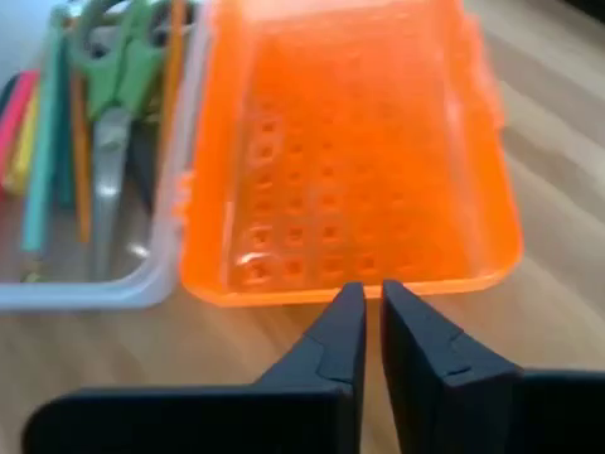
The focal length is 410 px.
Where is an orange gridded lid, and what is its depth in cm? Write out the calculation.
Pixel: (352, 189)
Endpoints: (195, 152), (501, 152)
Apparent size = 501 − 195 = 306 px
Physical size ≈ 14.2 cm
Distance from the camera = focal length × physical size ÷ apparent size = 410 × 14.2 ÷ 306 = 19.0 cm
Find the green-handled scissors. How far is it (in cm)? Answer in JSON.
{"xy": [122, 67], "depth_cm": 22.7}
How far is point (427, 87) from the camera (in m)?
0.238
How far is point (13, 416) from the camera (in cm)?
16.5
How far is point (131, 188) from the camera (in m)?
0.207
